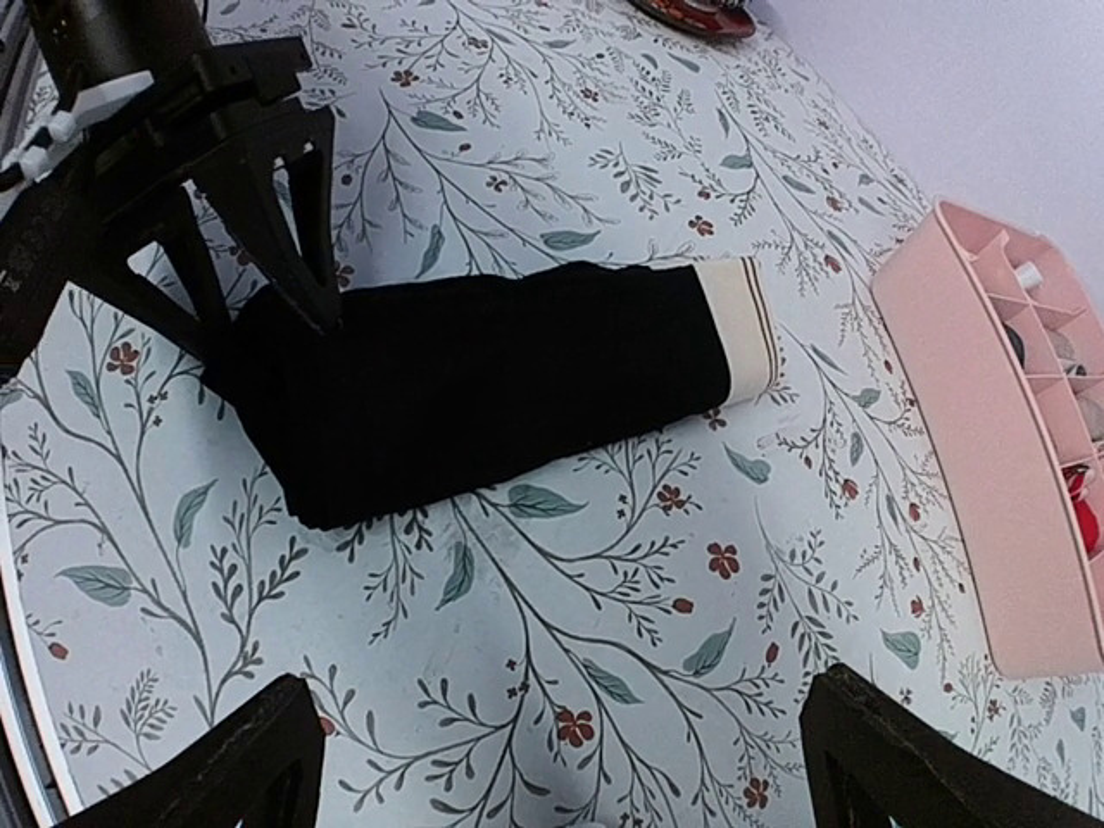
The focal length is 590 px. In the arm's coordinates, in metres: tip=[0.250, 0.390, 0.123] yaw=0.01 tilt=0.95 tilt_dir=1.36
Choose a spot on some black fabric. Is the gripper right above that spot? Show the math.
Black fabric: pixel (451, 387)
Going straight down, the gripper lands at: (470, 699)
Gap right in the picture ≈ -0.014 m
Gap up in the picture ≈ 0.110 m
Picture right, in the arm's axes = (cos(yaw), sin(yaw)) = (cos(0.01), sin(0.01)) = (1.000, 0.010)
Picture up, in the arm's axes = (-sin(yaw), cos(yaw)) = (-0.010, 1.000)
Move = gap right × picture right + gap up × picture up = -0.014 × (1.000, 0.010) + 0.110 × (-0.010, 1.000) = (-0.015, 0.110) m
Target = tip + move = (0.250, 0.390) + (-0.015, 0.110) = (0.235, 0.500) m
Distance to move = √((-0.015)² + 0.110²) = 0.111 m
Lined up (within 0.02 m)? 0.111 ≥ 0.02, so no
